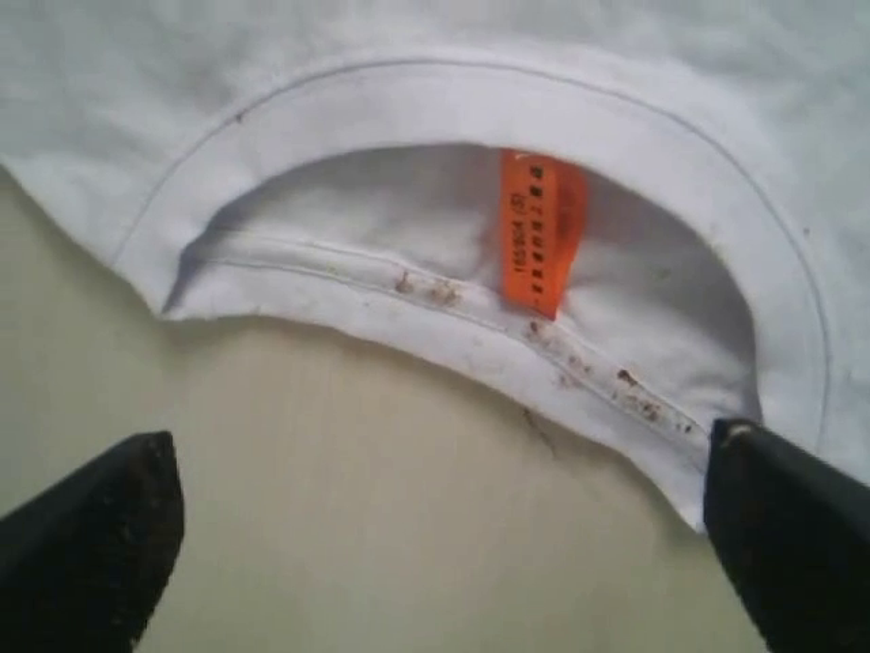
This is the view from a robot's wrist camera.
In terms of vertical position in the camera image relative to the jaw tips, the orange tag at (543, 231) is further up.
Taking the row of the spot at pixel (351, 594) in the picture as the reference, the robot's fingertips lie above it.
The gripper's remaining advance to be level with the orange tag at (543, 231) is 6 cm.
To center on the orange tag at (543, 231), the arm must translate right.
